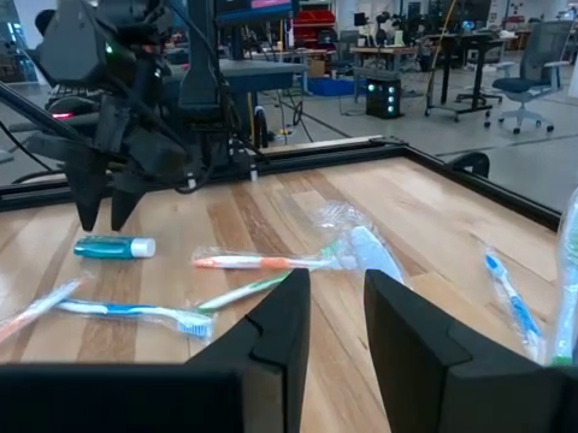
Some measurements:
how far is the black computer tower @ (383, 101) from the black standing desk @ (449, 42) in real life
about 1.030 meters
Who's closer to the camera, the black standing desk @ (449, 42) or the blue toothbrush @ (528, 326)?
the blue toothbrush
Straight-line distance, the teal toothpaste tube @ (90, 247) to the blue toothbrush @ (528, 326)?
about 0.457 meters
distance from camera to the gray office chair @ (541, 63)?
about 3.978 meters
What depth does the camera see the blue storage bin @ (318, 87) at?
about 6.078 meters
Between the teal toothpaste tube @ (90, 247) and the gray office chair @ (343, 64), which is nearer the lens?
the teal toothpaste tube
